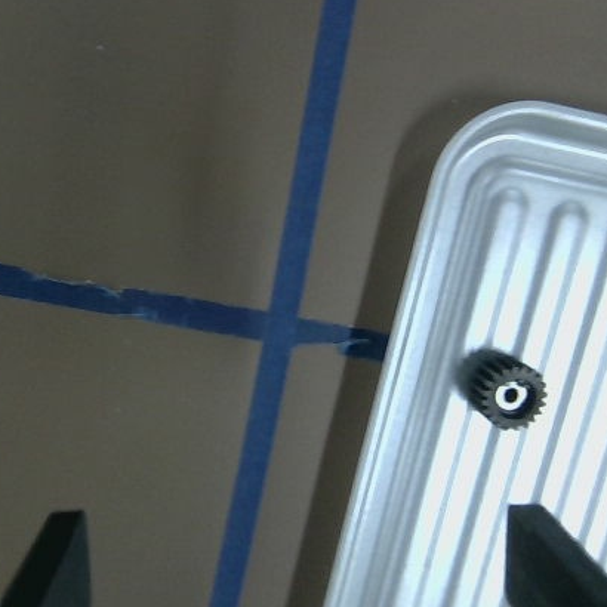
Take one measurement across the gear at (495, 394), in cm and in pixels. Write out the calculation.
True span ≈ 2.0 cm
Edge pixels: (483, 413), (518, 360)
Apparent span = sqrt((518 - 483)^2 + (413 - 360)^2) = 64 px
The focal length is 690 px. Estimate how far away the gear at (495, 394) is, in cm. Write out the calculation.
Depth = focal length * true span / apparent span = 690 * 2.0 / 64 = 21.6 cm
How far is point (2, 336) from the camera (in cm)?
22.0
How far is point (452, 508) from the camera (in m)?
0.231
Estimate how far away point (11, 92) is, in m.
0.209
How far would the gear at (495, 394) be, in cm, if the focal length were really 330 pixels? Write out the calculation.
Depth = focal length * true span / apparent span = 330 * 2.0 / 64 = 10.3 cm
